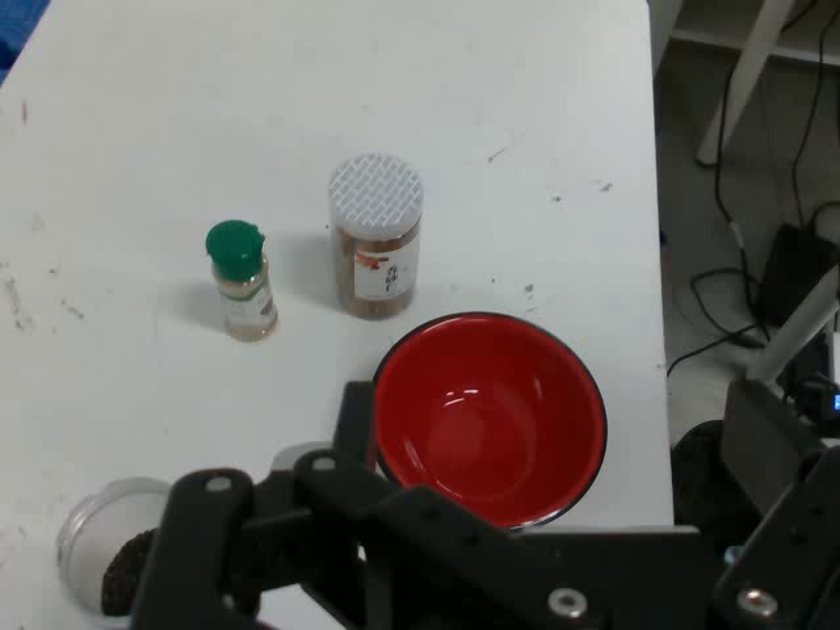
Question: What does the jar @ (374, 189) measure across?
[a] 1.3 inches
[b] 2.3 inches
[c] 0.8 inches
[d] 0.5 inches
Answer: b

